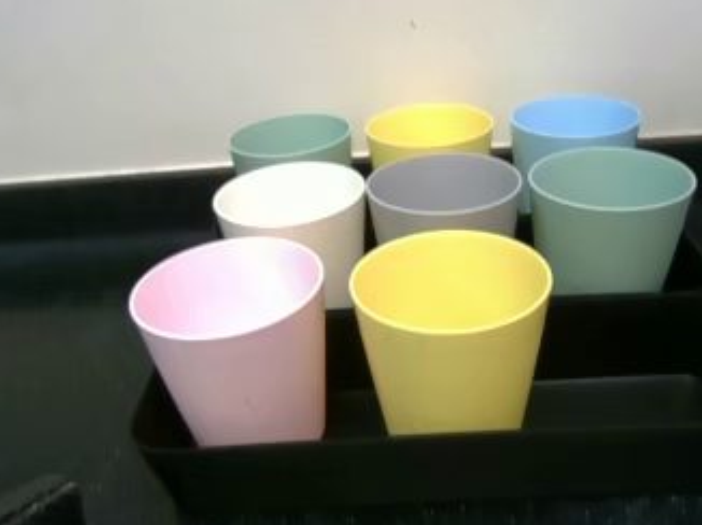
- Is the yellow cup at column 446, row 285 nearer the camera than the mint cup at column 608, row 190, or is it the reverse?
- the yellow cup
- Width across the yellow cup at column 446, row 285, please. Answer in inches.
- 2.6 inches
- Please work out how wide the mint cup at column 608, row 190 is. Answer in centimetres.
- 6.9 centimetres
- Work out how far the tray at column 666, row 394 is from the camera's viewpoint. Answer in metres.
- 0.333 metres
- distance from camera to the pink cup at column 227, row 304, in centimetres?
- 31.2 centimetres
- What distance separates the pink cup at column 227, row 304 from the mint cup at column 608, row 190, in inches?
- 8.3 inches
